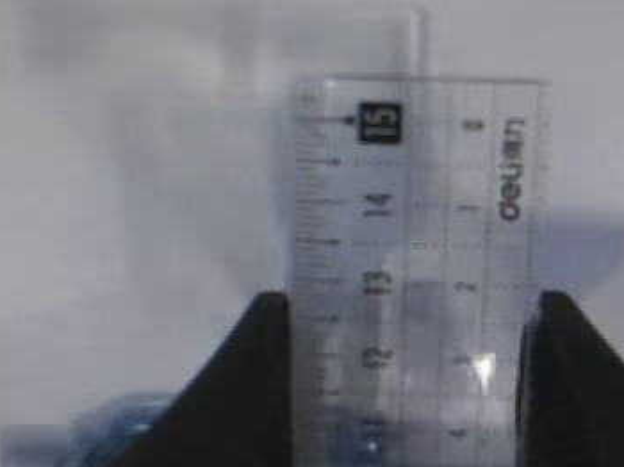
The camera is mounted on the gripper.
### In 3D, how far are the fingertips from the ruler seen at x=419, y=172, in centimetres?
about 2.3 centimetres

